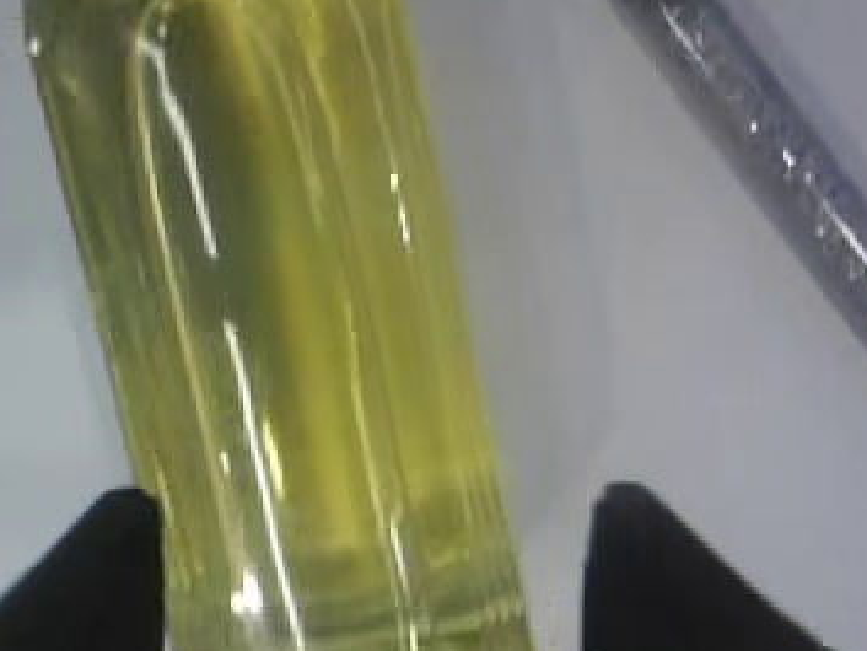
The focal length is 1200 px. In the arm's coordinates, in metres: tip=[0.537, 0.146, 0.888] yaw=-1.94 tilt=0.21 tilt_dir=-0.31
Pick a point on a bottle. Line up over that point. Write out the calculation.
Bottle: at (222, 52)
Spot straight below the gripper: (373, 387)
Error right in the picture: about -0.023 m
Error up in the picture: about 0.051 m
Picture right, in the arm's axes = (cos(yaw), sin(yaw)) = (cos(-1.94), sin(-1.94)) = (-0.361, -0.933)
Picture up, in the arm's axes = (-sin(yaw), cos(yaw)) = (0.933, -0.361)
Move = error right * picture right + error up * picture up = -0.023 * (-0.361, -0.933) + 0.051 * (0.933, -0.361) = (0.056, 0.003) m
New position = tip + move = (0.537, 0.146) + (0.056, 0.003) = (0.593, 0.149) m
Length of the move = sqrt(0.056^2 + 0.003^2) = 0.056 m
Lined up before the move (within 0.02 m)? 0.056 >= 0.02, so no
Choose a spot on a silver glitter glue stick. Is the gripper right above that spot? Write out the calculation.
Silver glitter glue stick: at (676, 15)
Spot straight below the gripper: (373, 387)
Error right in the picture: about 0.055 m
Error up in the picture: about 0.059 m
Picture right, in the arm's axes = (cos(yaw), sin(yaw)) = (cos(-1.94), sin(-1.94)) = (-0.361, -0.933)
Picture up, in the arm's axes = (-sin(yaw), cos(yaw)) = (0.933, -0.361)
Move = error right * picture right + error up * picture up = 0.055 * (-0.361, -0.933) + 0.059 * (0.933, -0.361) = (0.035, -0.073) m
New position = tip + move = (0.537, 0.146) + (0.035, -0.073) = (0.572, 0.073) m
Length of the move = sqrt(0.035^2 + (-0.073)^2) = 0.081 m
Lined up (within 0.02 m)? 0.081 >= 0.02, so no
